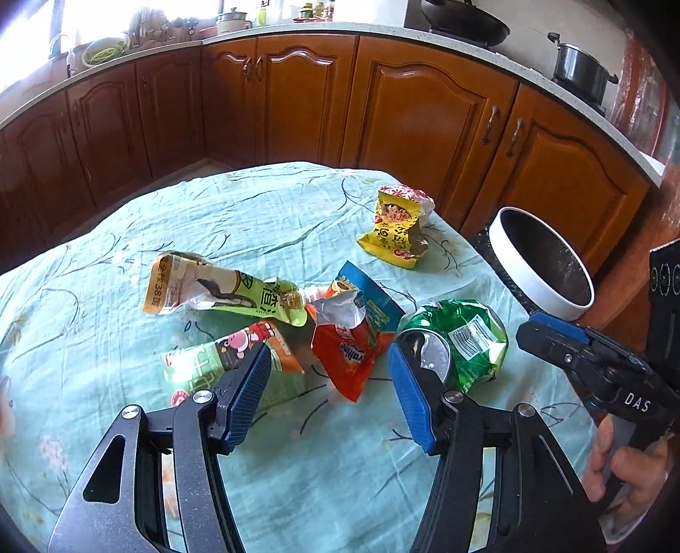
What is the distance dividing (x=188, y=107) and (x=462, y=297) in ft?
4.82

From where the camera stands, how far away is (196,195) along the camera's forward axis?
39.0cm

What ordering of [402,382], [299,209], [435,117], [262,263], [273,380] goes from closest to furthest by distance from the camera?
1. [402,382]
2. [273,380]
3. [262,263]
4. [299,209]
5. [435,117]

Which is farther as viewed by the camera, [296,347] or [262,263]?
[262,263]

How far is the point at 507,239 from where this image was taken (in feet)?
0.86

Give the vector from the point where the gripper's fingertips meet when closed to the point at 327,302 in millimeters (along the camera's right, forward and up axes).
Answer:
(1, 44, 20)

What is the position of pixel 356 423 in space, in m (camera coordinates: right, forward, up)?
(0.019, 0.152, -0.093)

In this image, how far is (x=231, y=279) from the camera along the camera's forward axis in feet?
0.58

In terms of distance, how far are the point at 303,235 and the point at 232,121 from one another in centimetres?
111.0

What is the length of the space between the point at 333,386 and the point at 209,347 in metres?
0.09

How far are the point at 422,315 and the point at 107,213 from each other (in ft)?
4.82

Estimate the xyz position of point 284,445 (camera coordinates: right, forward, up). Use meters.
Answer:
(-0.026, 0.137, -0.102)

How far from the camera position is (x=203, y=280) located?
0.17 meters

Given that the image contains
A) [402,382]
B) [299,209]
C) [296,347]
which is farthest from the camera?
[299,209]

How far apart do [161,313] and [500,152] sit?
0.74m

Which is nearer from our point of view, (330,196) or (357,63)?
(330,196)

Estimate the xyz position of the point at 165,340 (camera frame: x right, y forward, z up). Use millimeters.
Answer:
(-125, 171, -47)

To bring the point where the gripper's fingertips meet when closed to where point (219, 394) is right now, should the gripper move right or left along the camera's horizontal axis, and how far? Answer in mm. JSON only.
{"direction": "left", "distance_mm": 36}

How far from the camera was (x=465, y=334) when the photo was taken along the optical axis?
170mm

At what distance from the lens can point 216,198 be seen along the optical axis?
0.30 metres

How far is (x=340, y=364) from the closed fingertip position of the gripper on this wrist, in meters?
0.03

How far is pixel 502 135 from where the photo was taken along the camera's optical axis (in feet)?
1.56

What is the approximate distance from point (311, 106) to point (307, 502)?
0.97 metres

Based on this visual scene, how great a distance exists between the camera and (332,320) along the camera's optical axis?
0.532 ft

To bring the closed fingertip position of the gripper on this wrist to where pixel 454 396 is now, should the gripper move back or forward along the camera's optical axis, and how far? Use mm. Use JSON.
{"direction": "back", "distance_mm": 58}

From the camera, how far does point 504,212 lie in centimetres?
31.9

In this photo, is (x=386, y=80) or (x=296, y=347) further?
(x=386, y=80)
